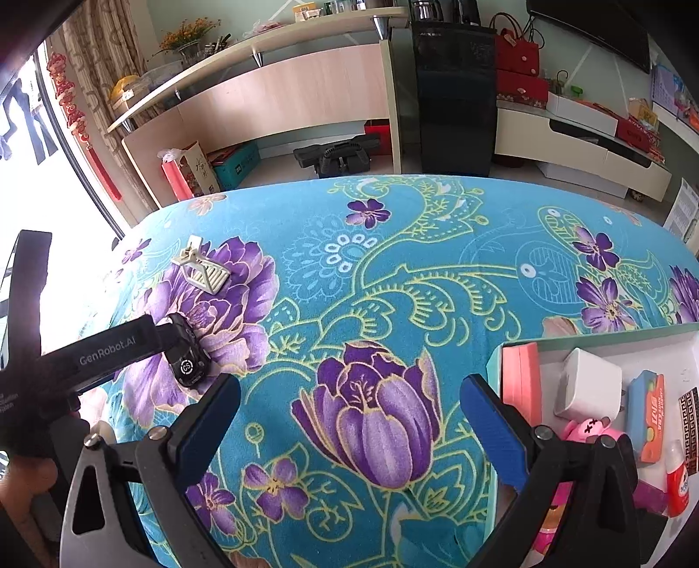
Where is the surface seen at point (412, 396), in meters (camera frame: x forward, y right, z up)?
(0.154, 0.039, -0.059)

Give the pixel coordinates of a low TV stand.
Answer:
(581,153)

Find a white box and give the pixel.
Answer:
[682, 341]

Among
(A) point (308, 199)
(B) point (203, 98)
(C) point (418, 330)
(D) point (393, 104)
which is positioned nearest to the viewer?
(C) point (418, 330)

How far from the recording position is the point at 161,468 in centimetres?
4.8

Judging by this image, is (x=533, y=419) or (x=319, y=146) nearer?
(x=533, y=419)

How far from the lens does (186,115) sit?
107.6 centimetres

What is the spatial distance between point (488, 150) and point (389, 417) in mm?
1215

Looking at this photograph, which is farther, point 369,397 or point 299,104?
point 299,104

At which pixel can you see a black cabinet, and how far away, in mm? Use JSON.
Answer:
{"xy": [455, 96], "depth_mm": 770}

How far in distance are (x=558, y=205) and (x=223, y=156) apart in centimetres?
156.0

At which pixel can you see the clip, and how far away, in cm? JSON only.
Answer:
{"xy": [203, 271], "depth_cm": 21.9}

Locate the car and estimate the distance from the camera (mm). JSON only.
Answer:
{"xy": [187, 352], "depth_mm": 180}

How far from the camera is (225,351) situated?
197 millimetres

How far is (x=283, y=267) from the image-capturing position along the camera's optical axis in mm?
236

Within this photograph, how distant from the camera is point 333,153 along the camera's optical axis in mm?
879

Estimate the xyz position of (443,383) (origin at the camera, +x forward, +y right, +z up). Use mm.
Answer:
(155, 59, -52)

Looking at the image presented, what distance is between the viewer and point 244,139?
4.062ft

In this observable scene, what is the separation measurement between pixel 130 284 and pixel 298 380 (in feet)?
0.968

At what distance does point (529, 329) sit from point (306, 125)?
1399 millimetres

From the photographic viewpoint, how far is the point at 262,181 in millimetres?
1305

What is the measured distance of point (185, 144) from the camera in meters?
1.155

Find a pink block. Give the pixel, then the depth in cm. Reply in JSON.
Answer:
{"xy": [522, 378], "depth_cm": 11.0}
